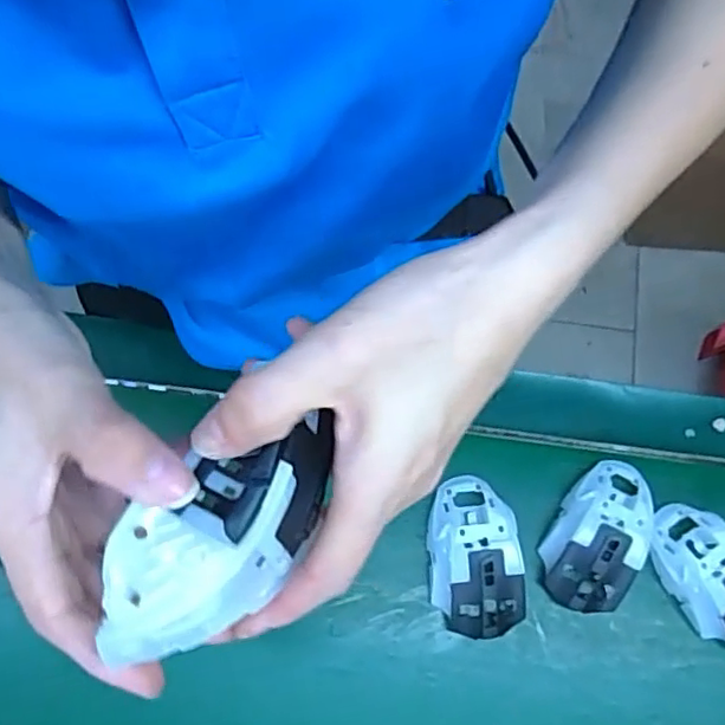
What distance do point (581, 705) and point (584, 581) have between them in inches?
3.64

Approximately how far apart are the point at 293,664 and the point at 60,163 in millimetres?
386

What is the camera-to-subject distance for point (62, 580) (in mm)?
222

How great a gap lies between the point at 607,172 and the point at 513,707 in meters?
0.403

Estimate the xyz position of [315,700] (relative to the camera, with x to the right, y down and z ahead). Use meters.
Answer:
(-0.035, 0.248, 0.496)

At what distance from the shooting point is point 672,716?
19.70 inches

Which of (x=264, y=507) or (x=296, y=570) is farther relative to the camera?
(x=296, y=570)

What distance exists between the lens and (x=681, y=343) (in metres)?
1.518

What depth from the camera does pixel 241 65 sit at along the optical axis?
22.9cm

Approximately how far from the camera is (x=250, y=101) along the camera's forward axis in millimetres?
238

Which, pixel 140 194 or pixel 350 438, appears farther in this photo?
pixel 140 194

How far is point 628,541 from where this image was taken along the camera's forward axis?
504 millimetres

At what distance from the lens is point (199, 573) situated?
0.663 feet

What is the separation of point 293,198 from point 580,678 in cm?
41.9

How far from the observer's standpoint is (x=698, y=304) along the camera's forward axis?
5.073 ft

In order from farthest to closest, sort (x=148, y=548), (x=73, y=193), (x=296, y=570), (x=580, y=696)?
(x=580, y=696)
(x=73, y=193)
(x=296, y=570)
(x=148, y=548)

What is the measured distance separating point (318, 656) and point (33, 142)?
396mm

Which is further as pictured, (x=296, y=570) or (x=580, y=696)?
(x=580, y=696)

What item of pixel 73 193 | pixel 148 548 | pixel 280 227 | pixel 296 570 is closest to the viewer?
pixel 148 548

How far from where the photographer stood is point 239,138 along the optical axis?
0.818 ft

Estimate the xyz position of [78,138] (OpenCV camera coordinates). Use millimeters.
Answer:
(-93, -72, 241)

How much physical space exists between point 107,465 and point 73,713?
371 mm

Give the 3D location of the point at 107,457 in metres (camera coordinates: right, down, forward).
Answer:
(-0.071, 0.026, 0.193)
